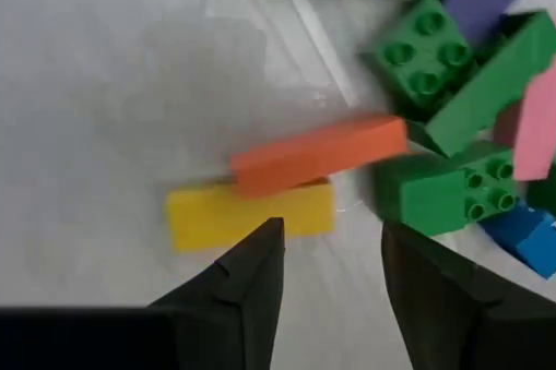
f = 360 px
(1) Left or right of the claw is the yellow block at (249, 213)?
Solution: Left.
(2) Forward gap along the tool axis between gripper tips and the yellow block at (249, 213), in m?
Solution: 0.044 m.
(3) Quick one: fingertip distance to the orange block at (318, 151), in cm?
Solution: 4.4 cm.
